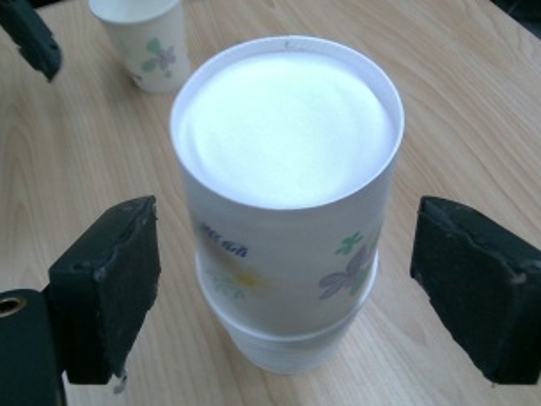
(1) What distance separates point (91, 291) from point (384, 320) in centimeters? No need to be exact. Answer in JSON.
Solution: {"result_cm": 21}
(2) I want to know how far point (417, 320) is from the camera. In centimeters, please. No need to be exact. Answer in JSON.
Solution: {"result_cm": 24}
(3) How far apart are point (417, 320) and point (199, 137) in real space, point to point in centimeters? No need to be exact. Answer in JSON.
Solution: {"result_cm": 20}
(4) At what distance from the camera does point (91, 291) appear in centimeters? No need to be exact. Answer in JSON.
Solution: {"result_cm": 6}
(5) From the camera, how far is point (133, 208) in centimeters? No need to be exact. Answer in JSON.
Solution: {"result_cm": 9}
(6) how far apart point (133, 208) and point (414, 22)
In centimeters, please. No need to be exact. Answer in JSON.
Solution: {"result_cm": 38}
